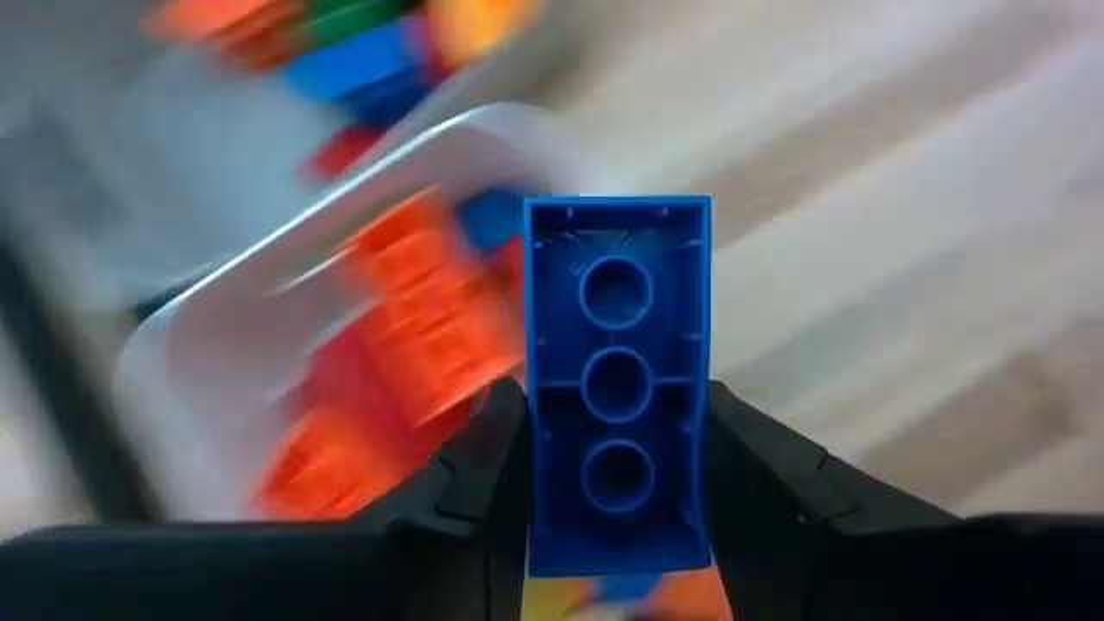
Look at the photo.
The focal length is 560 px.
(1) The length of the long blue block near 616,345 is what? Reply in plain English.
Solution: About 64 millimeters, I think.
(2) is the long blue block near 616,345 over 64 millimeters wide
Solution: No
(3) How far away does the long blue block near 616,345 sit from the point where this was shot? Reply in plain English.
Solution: It's 100 millimeters away.
